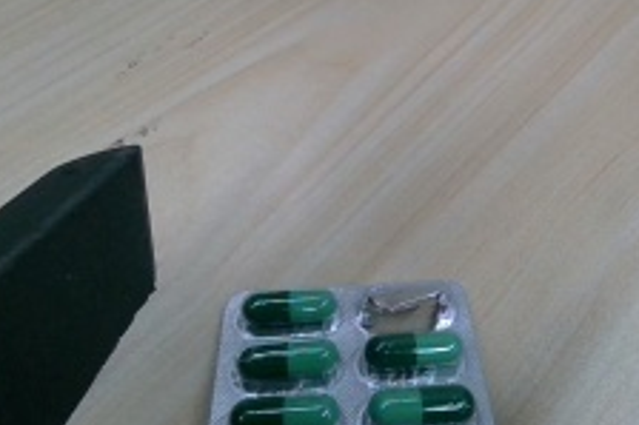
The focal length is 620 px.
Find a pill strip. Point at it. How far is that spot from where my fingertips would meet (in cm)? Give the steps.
Where the fingertips would meet: pixel (435, 169), depth ≈ 11.4 cm
Pill strip: pixel (349, 375), depth ≈ 13.5 cm
Ahead = object depth - fingertip depth = 13.5 - 11.4 = 2.1 cm
Right of the fingertips ≈ -1.7 cm
Down from the fingertips ≈ 4.6 cm
Straight-line distance = sqrt(ahead^2 + right^2 + down^2) = sqrt(2.1^2 + (-1.7)^2 + 4.6^2) = 5.3 cm
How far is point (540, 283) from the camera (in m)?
0.155
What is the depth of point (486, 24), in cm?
20.3
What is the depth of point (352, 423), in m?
0.127
